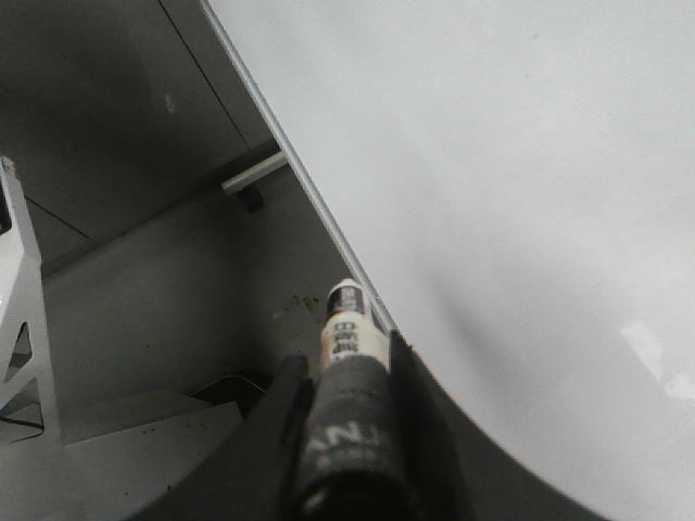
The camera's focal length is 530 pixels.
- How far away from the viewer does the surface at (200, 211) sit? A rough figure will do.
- 130 cm
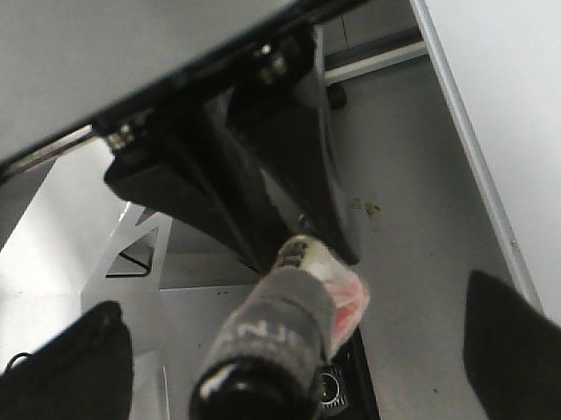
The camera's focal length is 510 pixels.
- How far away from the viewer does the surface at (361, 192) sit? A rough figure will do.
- 118 cm
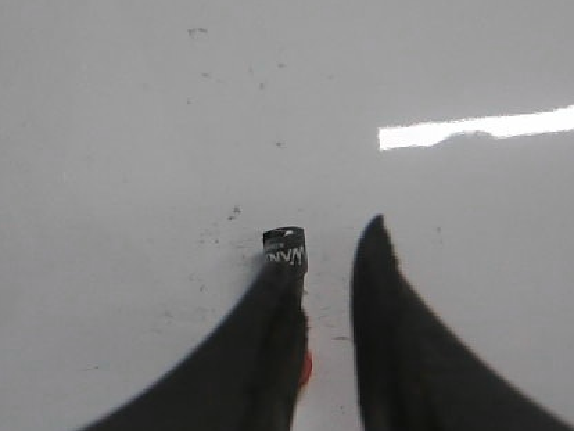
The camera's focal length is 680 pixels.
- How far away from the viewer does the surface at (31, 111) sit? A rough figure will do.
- 35 cm
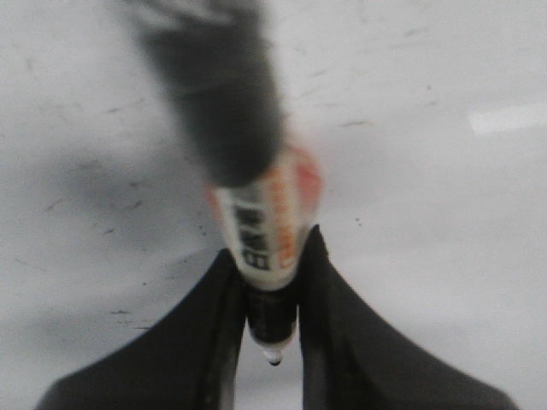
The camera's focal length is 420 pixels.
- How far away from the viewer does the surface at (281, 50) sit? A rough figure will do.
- 9 cm
